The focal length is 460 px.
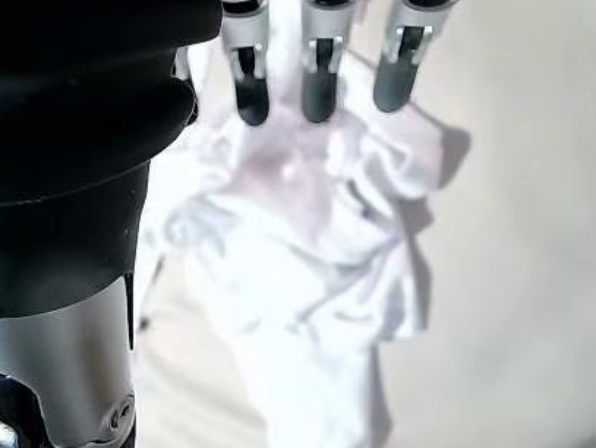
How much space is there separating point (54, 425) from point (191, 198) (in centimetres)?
22.2

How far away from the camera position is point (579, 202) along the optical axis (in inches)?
8.68

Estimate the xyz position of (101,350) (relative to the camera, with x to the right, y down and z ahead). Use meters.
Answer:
(-0.029, 0.019, 0.065)

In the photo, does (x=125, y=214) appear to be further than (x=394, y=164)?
No

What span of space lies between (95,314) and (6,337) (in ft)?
0.037

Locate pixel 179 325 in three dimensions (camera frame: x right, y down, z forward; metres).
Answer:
(-0.137, 0.119, 0.522)

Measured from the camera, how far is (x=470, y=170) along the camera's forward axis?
0.240 m

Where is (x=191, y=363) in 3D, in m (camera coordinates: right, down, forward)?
(-0.115, 0.151, 0.486)

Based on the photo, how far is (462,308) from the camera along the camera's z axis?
0.251 metres

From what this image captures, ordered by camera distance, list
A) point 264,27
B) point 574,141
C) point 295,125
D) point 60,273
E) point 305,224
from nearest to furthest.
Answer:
point 60,273 < point 264,27 < point 574,141 < point 305,224 < point 295,125

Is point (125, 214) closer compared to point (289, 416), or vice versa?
point (125, 214)

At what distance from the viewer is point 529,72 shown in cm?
22.4

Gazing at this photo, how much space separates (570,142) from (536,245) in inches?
1.89

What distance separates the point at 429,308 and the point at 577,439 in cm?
9.6

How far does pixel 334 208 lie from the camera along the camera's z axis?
267mm

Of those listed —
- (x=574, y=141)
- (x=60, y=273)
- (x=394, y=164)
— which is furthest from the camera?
(x=394, y=164)

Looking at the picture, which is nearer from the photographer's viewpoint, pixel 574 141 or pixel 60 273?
pixel 60 273

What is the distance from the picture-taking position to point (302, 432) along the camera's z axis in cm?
29.5

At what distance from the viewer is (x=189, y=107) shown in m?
0.066

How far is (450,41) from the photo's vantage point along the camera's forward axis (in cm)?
24.9

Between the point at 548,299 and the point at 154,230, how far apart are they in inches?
8.92

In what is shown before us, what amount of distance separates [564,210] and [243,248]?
0.575 feet

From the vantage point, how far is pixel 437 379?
264 mm
